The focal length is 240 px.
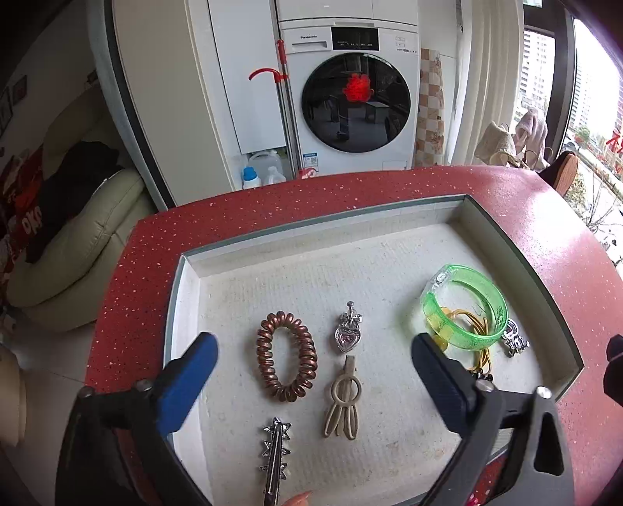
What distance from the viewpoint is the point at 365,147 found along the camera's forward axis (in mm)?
1038

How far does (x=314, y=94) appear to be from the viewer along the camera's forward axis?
82.0cm

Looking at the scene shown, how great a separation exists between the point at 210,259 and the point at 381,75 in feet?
3.459

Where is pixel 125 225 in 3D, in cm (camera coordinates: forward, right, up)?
(63.0, -64.6, 14.1)

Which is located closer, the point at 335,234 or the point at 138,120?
the point at 335,234

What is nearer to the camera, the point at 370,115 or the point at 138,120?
the point at 138,120

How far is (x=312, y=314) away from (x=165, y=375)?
12.2 centimetres

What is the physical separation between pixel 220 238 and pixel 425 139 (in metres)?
1.246

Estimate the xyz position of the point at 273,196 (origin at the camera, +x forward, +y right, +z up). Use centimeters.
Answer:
(29.6, -5.1, 8.9)

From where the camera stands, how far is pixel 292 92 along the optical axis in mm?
799

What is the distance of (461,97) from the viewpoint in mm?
928

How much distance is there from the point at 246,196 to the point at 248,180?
77.1 centimetres

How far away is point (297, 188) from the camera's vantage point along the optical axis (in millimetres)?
303

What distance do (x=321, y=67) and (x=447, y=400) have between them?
1.077 meters

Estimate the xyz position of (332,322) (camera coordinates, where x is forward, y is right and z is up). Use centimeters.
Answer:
(17.4, 1.3, -4.2)

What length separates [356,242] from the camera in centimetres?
22.4

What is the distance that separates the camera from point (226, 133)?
0.835 m

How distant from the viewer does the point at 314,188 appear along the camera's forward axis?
0.987ft

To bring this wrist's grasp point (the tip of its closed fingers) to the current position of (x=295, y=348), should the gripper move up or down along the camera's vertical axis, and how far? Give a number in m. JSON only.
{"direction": "down", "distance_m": 0.024}

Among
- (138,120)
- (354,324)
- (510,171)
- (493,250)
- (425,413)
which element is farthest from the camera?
(138,120)

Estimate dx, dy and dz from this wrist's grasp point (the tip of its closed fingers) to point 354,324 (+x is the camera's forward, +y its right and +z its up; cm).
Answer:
(3.4, 2.9, -0.7)

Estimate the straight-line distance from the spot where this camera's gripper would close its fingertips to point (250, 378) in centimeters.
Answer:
6.6

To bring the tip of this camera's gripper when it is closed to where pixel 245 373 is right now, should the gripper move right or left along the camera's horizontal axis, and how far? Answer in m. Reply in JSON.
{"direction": "left", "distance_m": 0.049}

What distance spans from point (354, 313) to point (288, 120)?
82.0 cm

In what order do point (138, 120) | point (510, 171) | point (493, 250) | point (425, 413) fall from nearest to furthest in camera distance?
point (425, 413) < point (493, 250) < point (510, 171) < point (138, 120)

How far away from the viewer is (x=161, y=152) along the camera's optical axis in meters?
0.657

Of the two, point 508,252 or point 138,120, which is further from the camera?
point 138,120
